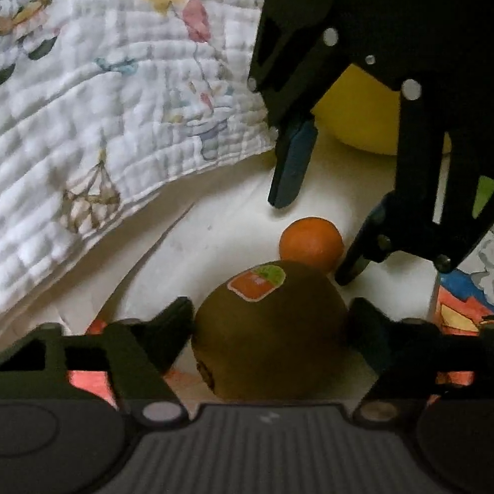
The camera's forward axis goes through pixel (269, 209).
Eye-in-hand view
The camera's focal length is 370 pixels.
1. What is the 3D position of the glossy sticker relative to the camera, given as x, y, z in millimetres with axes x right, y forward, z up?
(-6, 135, -26)
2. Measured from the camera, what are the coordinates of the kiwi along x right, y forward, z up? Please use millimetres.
(2, 121, -46)
